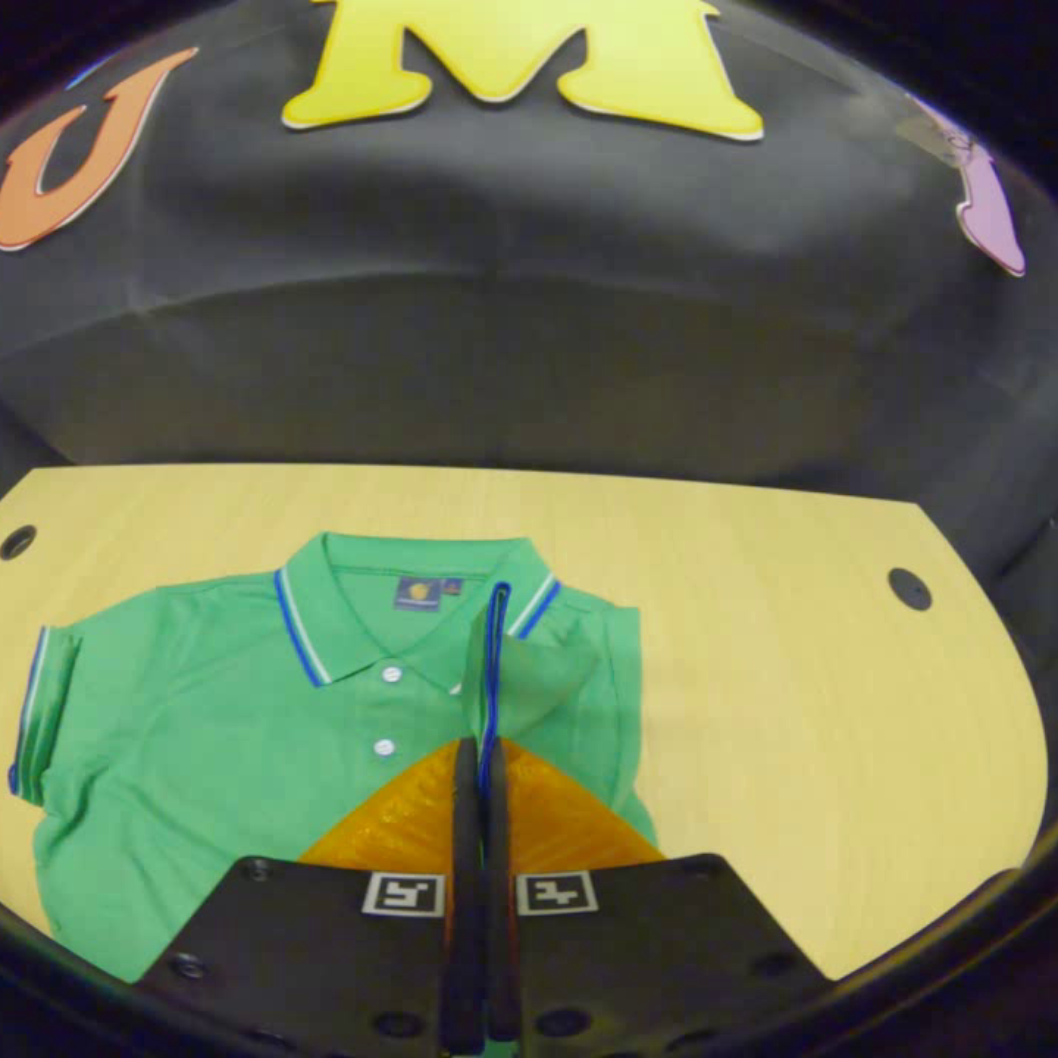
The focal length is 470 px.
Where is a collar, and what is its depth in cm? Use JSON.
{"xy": [332, 641], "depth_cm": 25.5}
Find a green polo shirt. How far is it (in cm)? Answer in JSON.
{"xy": [241, 695], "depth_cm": 22.3}
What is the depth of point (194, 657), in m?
0.24
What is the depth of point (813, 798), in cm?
17.1
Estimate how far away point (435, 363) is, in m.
0.34
